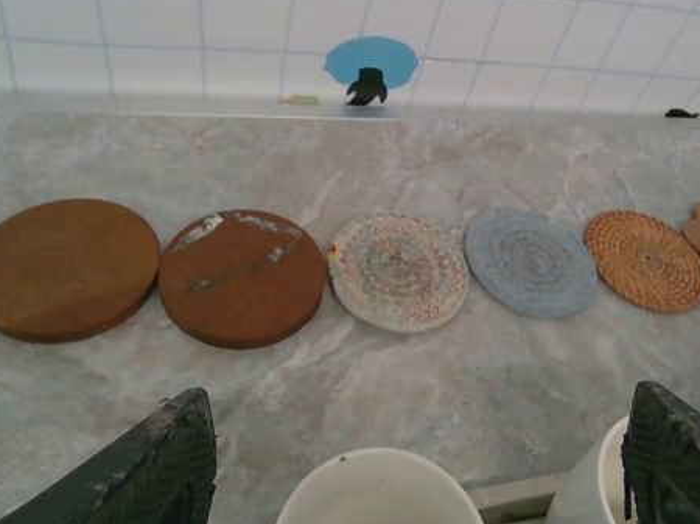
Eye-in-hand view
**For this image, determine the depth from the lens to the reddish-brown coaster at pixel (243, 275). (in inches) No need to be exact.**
16 in

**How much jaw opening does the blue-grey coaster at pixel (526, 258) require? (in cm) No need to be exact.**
11 cm

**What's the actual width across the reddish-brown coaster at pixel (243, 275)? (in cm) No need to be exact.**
11 cm

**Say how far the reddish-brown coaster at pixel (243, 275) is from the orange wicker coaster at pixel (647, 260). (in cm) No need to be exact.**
33 cm

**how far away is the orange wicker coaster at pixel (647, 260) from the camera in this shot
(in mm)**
512 mm

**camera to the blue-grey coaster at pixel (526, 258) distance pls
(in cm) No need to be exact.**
48 cm

